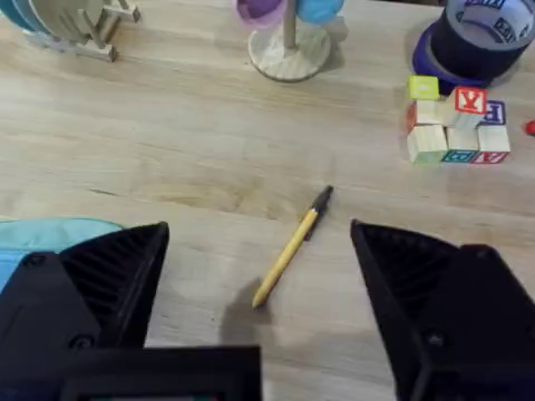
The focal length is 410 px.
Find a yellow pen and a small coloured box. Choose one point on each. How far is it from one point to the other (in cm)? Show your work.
Yellow pen: at (305, 230), depth ~ 41.1 cm
Small coloured box: at (426, 137), depth ~ 41.9 cm
Offset in the image plane ~ 15.7 cm
Depth offset = 41.9 - 41.1 = 0.8 cm
Total distance = sqrt(offset in the image plane**2 + depth offset**2) = sqrt(15.7**2 + 0.8**2) = 15.7 cm
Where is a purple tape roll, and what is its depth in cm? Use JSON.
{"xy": [426, 67], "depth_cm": 46.1}
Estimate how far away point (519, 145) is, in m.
0.443
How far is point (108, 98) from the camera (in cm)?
49.6
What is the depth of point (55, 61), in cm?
52.2
